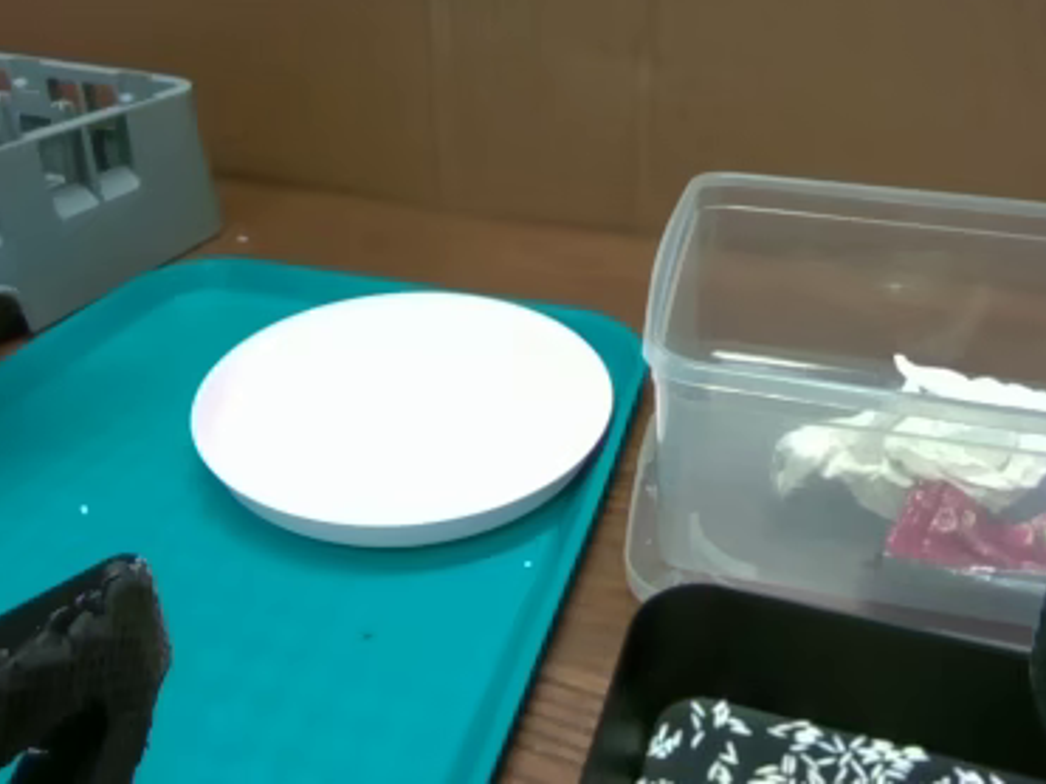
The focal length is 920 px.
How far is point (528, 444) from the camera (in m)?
0.41
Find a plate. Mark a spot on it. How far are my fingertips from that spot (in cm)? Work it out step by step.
Where the fingertips would meet: pixel (593, 608), depth ~ 9.5 cm
Plate: pixel (407, 415), depth ~ 42.8 cm
Ahead = object depth - fingertip depth = 42.8 - 9.5 = 33.3 cm
Right of the fingertips ~ -8.8 cm
Down from the fingertips ~ 3.2 cm
Straight-line distance = sqrt(ahead**2 + right**2 + down**2) = sqrt(33.3**2 + (-8.8)**2 + 3.2**2) = 34.6 cm
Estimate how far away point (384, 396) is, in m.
0.44
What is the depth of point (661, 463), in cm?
32.2
